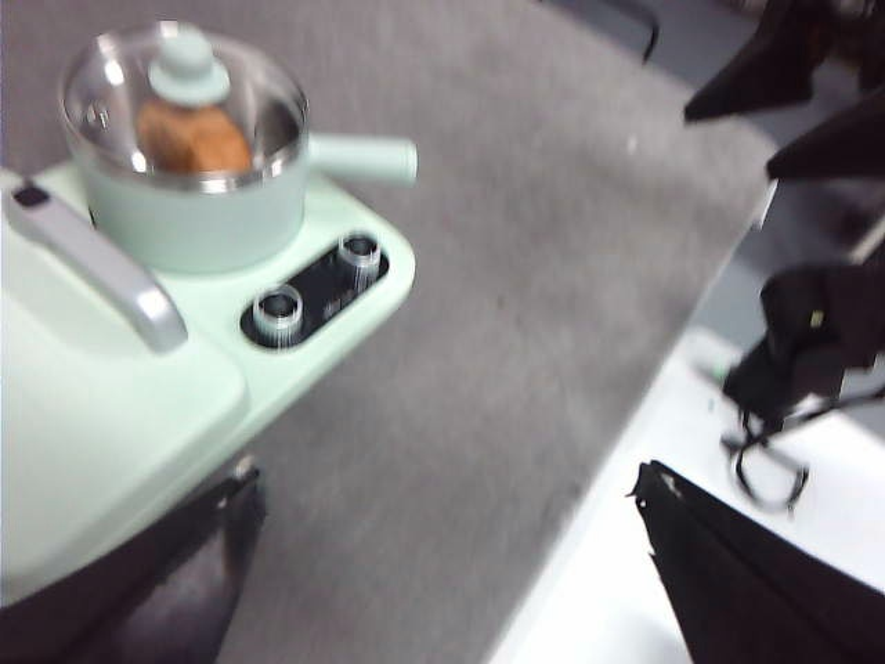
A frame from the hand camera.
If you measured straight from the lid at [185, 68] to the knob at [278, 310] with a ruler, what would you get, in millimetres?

161 mm

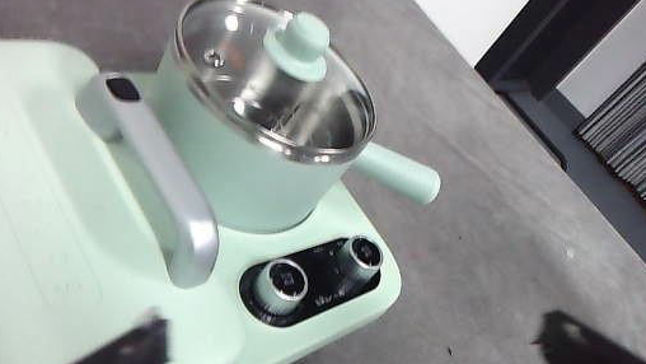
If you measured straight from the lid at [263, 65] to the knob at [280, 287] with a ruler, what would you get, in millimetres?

153 mm

